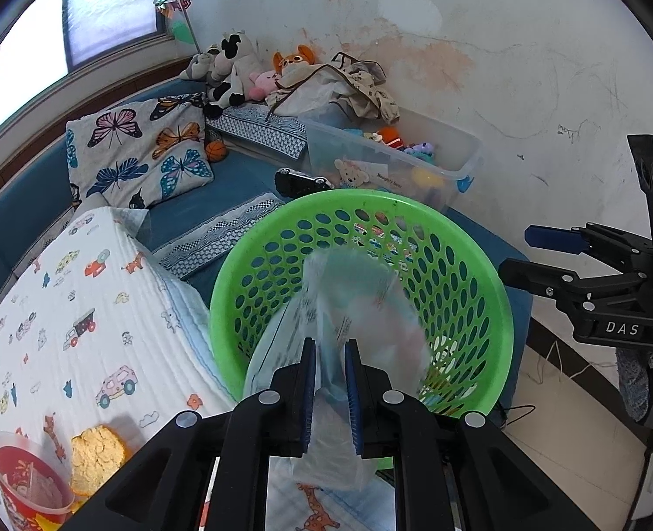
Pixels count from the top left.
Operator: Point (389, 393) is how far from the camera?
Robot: approx. 0.077 metres
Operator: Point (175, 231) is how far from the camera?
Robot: approx. 0.702 metres
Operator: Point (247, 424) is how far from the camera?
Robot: approx. 0.062 metres
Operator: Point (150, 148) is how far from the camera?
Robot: approx. 0.753 metres
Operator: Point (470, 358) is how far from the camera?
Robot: approx. 0.232 metres
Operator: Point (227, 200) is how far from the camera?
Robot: approx. 0.791 metres
